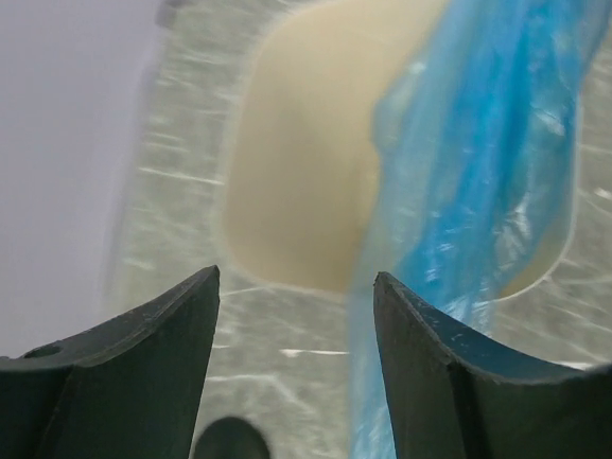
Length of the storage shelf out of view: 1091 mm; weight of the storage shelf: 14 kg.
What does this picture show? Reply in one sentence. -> Two dark gripper fingers are in front of a blurry, shiny blue plastic-like sheet lying across a beige object with rounded corners on a grey and white surface.
How far back from point (297,343) is point (163,274) along the optical axis? Answer in a sentence. -> Point (163,274) is farther by 4.1 inches.
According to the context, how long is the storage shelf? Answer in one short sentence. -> The storage shelf is 1091 mm long.
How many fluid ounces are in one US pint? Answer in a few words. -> 16 US fluid ounces
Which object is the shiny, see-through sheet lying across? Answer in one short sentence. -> The sheet is lying across the beige object with rounded corners.
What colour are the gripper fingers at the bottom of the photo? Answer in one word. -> Black
